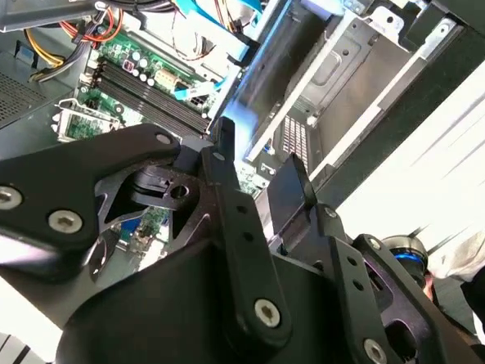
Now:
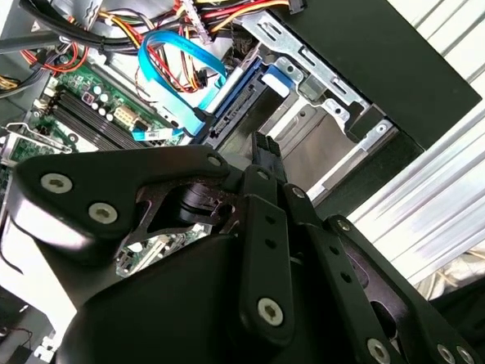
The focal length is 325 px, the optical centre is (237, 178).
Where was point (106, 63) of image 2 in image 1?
[141, 28]
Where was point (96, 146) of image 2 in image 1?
[141, 114]
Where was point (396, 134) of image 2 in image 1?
[461, 33]
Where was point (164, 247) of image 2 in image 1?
hidden
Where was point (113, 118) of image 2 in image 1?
[154, 82]
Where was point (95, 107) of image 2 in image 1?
[136, 74]
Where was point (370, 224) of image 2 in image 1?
[429, 166]
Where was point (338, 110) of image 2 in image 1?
[390, 19]
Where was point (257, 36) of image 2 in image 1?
out of view
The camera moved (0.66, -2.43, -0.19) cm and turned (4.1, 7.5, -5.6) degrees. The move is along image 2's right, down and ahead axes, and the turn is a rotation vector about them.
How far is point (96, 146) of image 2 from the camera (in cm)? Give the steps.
In image 1: (141, 114)
Lens distortion: small
With the camera's turn undone = (141, 114) rotated by (-4.1, -7.5, 5.6) degrees = (100, 124)
Shift in y = 124 - 146 = -22 px
Pixels from centre = 124 - 178 = -54 px
Depth = (focal length * move down - pixels from centre * move ahead) / shift = (325 * (-2.43) - (-54) * (-0.19)) / (-22) = (-789.75 - 10.26) / (-22) = -800.01 / (-22) = 36.4 cm
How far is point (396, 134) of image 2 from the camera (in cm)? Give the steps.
In image 1: (461, 33)
Lens distortion: small
With the camera's turn undone = (461, 33) rotated by (-4.1, -7.5, 5.6) degrees = (409, 88)
Shift in y = 88 - 134 = -46 px
Pixels from centre = 88 - 178 = -90 px
Depth = (focal length * move down - pixels from centre * move ahead) / shift = (325 * (-2.43) - (-90) * (-0.19)) / (-46) = (-789.75 - 17.1) / (-46) = -806.85 / (-46) = 17.5 cm
